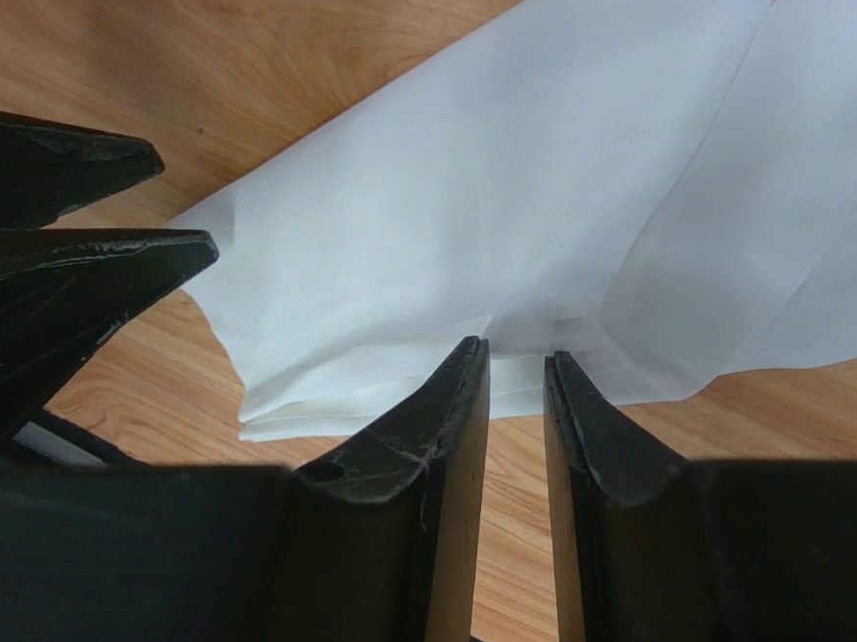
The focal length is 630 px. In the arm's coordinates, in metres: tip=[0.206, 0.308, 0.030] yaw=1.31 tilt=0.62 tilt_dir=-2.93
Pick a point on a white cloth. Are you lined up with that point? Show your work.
White cloth: at (701, 180)
Going straight down, the gripper lands at: (529, 344)
Gap right in the image ~ 0.038 m
Gap up in the image ~ 0.042 m
Image right, in the arm's axes = (cos(yaw), sin(yaw)) = (cos(1.31), sin(1.31)) = (0.258, 0.966)
Image up, in the arm's axes = (-sin(yaw), cos(yaw)) = (-0.966, 0.258)
Move = gap right * image right + gap up * image up = 0.038 * (0.258, 0.966) + 0.042 * (-0.966, 0.258) = (-0.031, 0.048) m
Goal = tip + move = (0.206, 0.308) + (-0.031, 0.048) = (0.175, 0.356) m
Length of the move = sqrt((-0.031)**2 + 0.048**2) = 0.057 m
Lined up (within 0.02 m)? 0.057 >= 0.02, so no
